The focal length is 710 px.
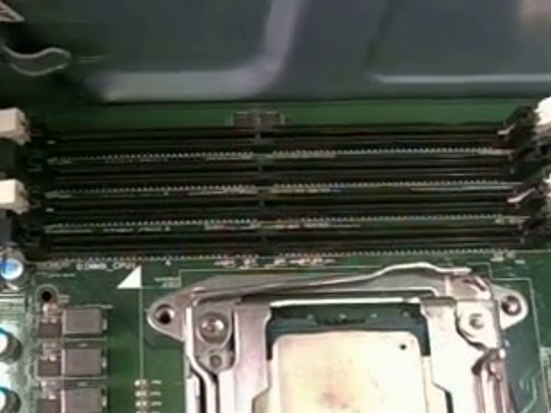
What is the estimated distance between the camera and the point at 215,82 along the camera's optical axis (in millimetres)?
206

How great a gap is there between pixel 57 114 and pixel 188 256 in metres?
0.06

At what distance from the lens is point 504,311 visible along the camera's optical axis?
7.86 inches

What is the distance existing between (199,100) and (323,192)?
0.05 metres

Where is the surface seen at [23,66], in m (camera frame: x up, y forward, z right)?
(0.037, 0.184, -0.067)

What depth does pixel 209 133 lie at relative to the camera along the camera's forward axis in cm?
20.2

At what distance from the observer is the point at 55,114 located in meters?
0.20

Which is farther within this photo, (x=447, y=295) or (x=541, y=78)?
(x=541, y=78)

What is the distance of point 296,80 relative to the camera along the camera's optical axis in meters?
0.20

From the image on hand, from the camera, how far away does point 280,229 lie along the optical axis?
0.645 feet

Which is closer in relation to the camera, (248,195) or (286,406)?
(286,406)

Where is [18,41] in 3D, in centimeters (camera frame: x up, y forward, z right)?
(4.2, 17.7, -6.6)

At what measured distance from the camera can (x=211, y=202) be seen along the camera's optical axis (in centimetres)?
19.6

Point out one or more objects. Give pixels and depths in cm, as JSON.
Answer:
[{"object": "cpu cover", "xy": [225, 410], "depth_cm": 17.4}]

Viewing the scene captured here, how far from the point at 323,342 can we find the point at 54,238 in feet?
0.25

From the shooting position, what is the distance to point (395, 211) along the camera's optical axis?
20.2 centimetres
